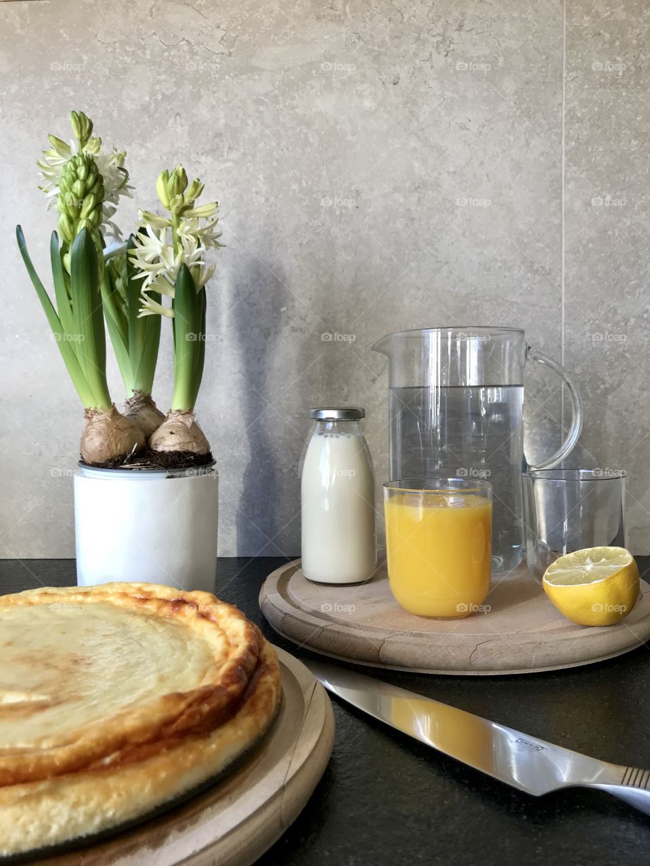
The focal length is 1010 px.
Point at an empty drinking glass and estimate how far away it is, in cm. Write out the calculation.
Location: (571, 513)
Opposite edges: (526, 538), (624, 482)
Apparent size = √((624 − 526)² + (538 − 482)²) = 113 px
Real size ≈ 9.0 cm
Depth = focal length × real size ÷ apparent size = 1010 × 9.0 ÷ 113 = 80.4 cm
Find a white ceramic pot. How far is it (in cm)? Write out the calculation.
Location: (147, 526)
Opposite edges: (74, 519), (215, 534)
Apparent size = √((215 − 74)² + (534 − 519)²) = 142 px
Real size ≈ 11.2 cm
Depth = focal length × real size ÷ apparent size = 1010 × 11.2 ÷ 142 = 79.7 cm
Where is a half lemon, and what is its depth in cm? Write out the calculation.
Location: (594, 584)
Opposite edges: (544, 587), (638, 583)
Apparent size = √((638 − 544)² + (587 − 583)²) = 94 px
Real size ≈ 6.9 cm
Depth = focal length × real size ÷ apparent size = 1010 × 6.9 ÷ 94 = 74.1 cm
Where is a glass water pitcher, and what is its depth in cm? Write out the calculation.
Location: (468, 416)
Opposite edges: (430, 329), (523, 553)
Apparent size = √((523 − 430)² + (553 − 329)²) = 243 px
Real size ≈ 21.0 cm
Depth = focal length × real size ÷ apparent size = 1010 × 21.0 ÷ 243 = 87.3 cm
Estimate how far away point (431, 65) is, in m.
0.96
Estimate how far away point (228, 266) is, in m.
0.98
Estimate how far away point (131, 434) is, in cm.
81.4
